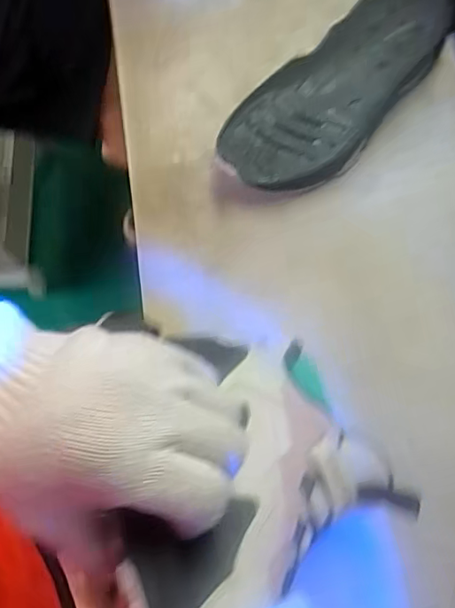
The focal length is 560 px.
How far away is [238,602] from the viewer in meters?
0.245

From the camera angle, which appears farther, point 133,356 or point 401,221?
point 401,221

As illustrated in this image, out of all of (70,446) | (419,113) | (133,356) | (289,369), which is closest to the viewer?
(70,446)

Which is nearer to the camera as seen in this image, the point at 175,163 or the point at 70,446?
the point at 70,446

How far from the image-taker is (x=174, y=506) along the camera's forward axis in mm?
223

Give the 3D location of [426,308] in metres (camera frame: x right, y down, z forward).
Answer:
(0.151, 0.004, 0.432)

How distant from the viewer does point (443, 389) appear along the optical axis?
1.346 feet

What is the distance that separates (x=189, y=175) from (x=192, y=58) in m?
0.121

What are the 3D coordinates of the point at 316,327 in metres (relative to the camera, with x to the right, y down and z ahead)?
(0.065, 0.017, 0.411)

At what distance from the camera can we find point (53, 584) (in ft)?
1.448

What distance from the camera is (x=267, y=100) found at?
1.536 ft

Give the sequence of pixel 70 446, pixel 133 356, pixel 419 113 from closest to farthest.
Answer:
pixel 70 446 → pixel 133 356 → pixel 419 113

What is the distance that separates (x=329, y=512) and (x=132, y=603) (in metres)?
0.126

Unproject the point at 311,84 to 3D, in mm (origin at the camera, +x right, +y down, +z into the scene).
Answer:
(69, -181, 474)

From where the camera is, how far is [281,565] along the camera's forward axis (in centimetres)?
26.6

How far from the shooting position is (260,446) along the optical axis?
0.993 feet

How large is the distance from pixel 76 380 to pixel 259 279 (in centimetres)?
21.0

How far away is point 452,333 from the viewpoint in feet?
1.395

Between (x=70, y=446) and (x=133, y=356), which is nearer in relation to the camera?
(x=70, y=446)

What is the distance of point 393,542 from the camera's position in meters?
0.368

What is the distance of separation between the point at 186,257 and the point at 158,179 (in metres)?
0.075

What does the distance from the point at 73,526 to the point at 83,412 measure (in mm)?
59

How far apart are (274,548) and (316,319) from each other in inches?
7.33
